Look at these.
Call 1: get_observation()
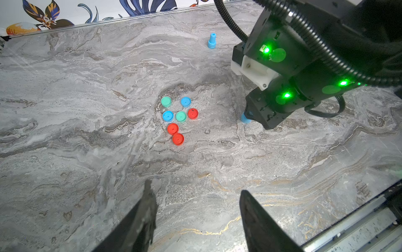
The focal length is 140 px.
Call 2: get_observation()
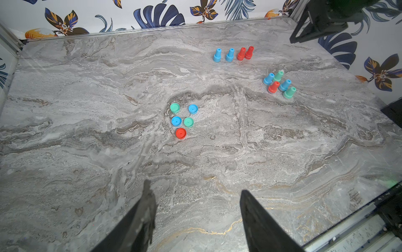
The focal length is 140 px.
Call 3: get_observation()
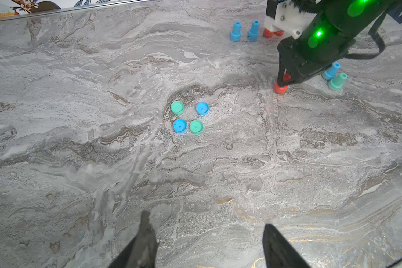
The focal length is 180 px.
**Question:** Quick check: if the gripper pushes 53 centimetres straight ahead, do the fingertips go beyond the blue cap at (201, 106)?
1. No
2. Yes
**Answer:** 2

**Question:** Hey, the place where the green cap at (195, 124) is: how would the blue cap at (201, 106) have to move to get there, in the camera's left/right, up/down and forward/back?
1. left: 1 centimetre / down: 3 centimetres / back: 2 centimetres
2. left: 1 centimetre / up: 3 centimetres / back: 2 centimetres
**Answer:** 1

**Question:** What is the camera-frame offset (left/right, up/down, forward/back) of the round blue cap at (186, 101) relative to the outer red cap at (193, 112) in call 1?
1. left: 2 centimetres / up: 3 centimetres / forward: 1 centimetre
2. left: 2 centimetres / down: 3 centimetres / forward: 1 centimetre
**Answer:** 1

